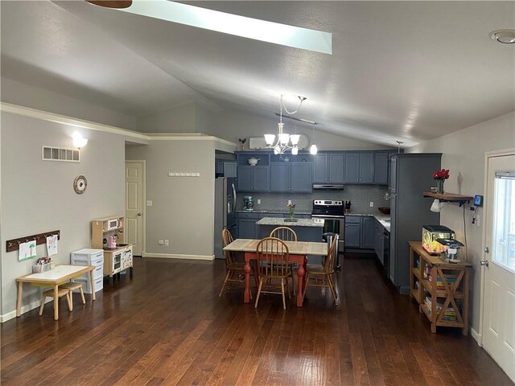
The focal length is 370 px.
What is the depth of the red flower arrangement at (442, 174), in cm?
447.3
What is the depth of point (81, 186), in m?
5.395
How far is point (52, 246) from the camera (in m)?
4.863
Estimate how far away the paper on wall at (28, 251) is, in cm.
445.7
